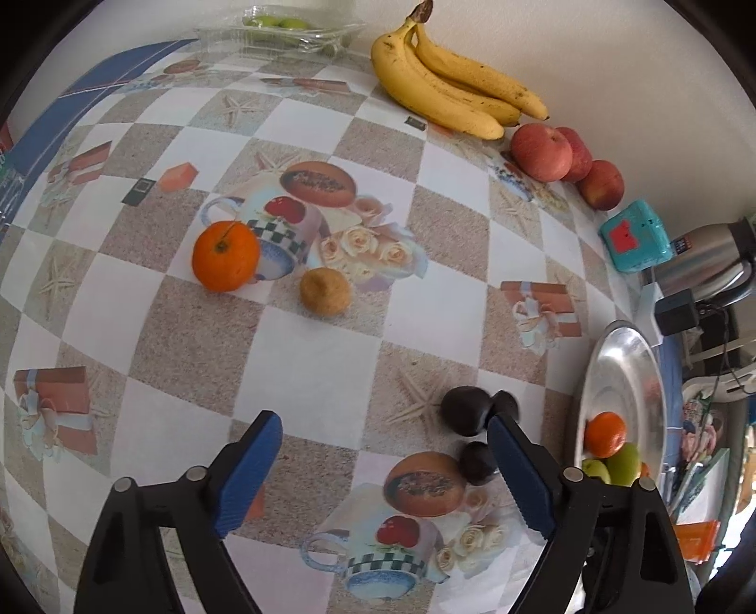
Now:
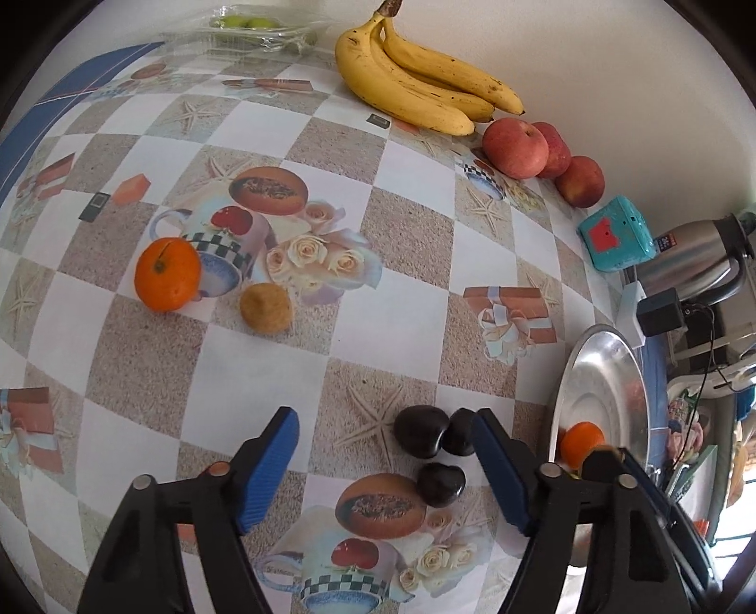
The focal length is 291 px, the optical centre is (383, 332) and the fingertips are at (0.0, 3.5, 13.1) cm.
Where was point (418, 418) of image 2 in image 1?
[462, 399]
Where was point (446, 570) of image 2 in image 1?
[480, 550]
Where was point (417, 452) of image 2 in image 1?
[461, 430]
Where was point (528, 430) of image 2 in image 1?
[557, 419]
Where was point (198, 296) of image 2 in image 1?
[253, 279]
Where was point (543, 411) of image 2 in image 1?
[569, 401]
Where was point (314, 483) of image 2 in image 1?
[365, 460]
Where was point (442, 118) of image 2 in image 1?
[474, 123]
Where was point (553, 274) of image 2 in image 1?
[577, 272]
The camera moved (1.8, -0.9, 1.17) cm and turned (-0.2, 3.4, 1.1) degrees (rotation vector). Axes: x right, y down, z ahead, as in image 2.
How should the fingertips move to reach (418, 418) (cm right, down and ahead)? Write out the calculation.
Same point in image 1: (462, 399)
Lens distortion: too large to triangulate
Depth by eye ≈ 13.7 cm
Right of the camera ≈ 1.7 cm
Down from the camera ≈ 4.2 cm
Offset = (right, down, depth) − fingertips = (1.7, 4.2, 13.7) − (0.0, 3.5, 13.1) = (1.7, 0.7, 0.6) cm
Between the fingers? yes
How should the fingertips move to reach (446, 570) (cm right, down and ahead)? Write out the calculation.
Same point in image 1: (480, 550)
Lens distortion: too large to triangulate
Depth by eye ≈ 13.7 cm
Right of the camera ≈ 4.1 cm
Down from the camera ≈ 15.2 cm
Offset = (right, down, depth) − fingertips = (4.1, 15.2, 13.7) − (0.0, 3.5, 13.1) = (4.1, 11.7, 0.6) cm
Between the fingers? no
